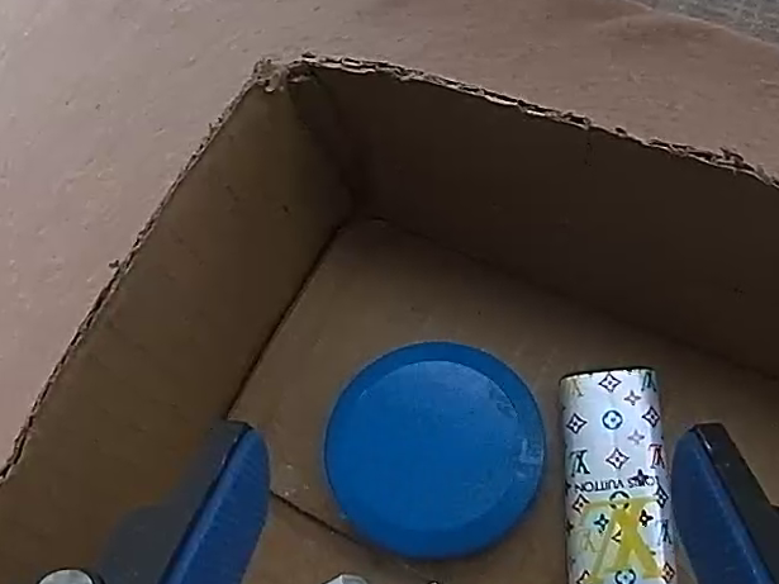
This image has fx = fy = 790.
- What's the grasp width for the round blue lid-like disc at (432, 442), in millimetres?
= 48
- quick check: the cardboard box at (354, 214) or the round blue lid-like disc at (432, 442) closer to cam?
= round blue lid-like disc
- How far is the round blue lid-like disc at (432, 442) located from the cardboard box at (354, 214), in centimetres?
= 7.3
